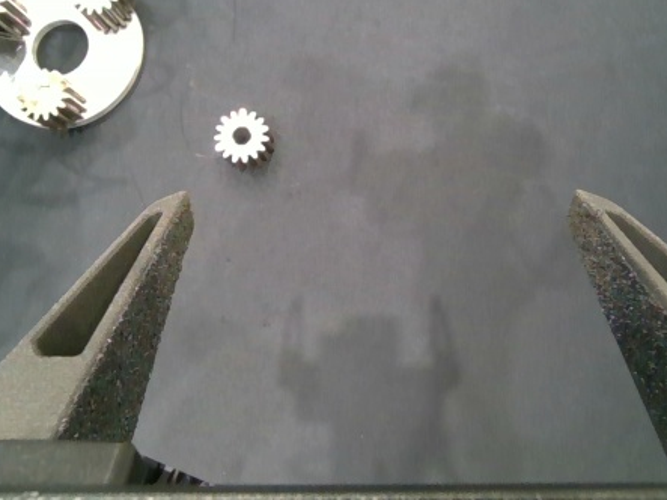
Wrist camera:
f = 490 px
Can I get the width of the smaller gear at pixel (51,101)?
0.054m
